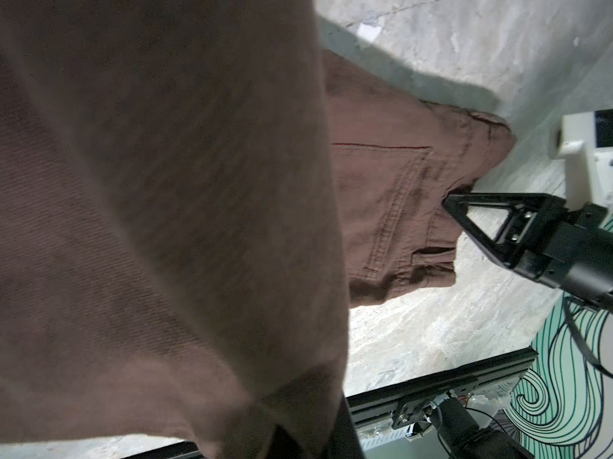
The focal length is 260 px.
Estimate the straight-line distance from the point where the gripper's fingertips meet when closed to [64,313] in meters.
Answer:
0.115

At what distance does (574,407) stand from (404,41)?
77.6cm

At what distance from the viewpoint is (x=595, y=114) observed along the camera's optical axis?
0.696 ft

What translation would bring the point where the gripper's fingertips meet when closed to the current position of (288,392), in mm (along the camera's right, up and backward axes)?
(-6, 6, 14)

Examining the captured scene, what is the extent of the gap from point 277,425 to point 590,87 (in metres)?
0.455

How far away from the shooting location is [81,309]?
0.119 m

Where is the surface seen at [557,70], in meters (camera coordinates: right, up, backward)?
(0.263, 0.155, -0.268)

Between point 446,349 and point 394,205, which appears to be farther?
point 446,349

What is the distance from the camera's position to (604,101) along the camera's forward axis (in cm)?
31.6

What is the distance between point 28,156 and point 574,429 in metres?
0.916

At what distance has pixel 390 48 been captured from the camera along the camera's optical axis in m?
0.199

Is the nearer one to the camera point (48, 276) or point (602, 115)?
point (48, 276)

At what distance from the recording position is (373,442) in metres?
0.447

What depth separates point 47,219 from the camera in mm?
110

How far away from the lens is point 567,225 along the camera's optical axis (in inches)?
7.61

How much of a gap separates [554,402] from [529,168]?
578 mm

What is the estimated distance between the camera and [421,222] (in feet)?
0.779

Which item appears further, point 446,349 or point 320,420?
point 446,349

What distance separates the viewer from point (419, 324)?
36.3 cm

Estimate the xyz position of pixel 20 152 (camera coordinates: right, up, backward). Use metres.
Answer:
(-0.111, 0.028, -0.103)

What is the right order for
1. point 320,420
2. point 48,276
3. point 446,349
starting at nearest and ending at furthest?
point 320,420, point 48,276, point 446,349

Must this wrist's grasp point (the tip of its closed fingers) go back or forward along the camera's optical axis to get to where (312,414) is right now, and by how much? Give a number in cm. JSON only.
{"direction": "back", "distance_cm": 2.3}

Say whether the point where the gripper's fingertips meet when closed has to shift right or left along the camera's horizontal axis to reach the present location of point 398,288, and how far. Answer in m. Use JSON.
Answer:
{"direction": "right", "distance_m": 0.087}

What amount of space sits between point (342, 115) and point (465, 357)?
0.488 m

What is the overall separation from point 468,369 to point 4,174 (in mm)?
636

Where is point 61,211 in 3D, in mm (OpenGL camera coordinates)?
(-103, 7, -111)

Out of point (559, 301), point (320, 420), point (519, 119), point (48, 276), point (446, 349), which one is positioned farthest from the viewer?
point (559, 301)
